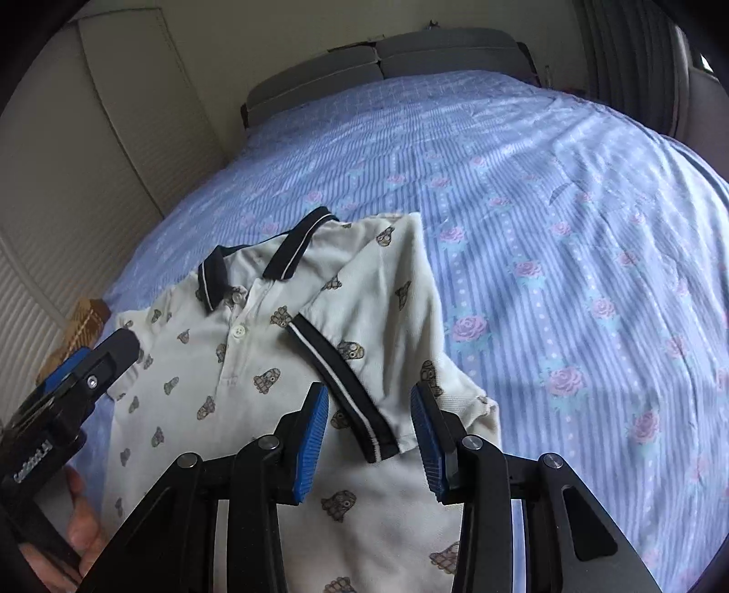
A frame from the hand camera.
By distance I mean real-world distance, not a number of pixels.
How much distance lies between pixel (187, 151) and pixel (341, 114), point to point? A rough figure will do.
132 centimetres

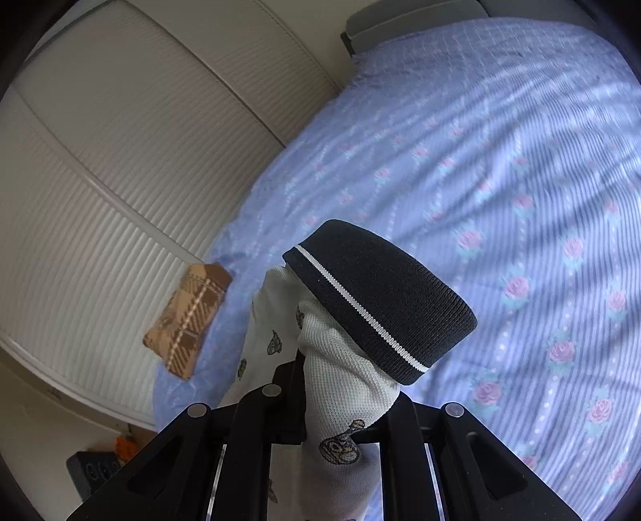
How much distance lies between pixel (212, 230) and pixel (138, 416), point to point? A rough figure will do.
109 centimetres

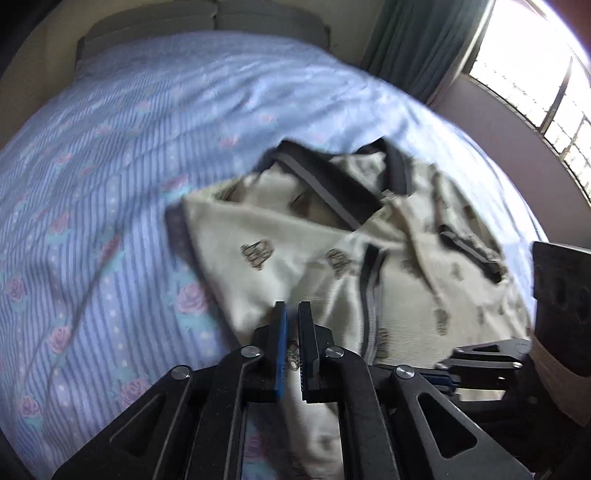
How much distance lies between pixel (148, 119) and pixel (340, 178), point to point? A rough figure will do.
24 centimetres

